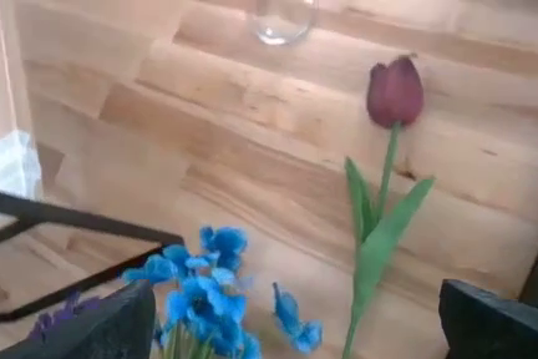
### the maroon flower, width
I need it in cm.
3.5 centimetres.

### Estimate the distance from the camera to the maroon flower. I need it in cm.
26.1 centimetres.

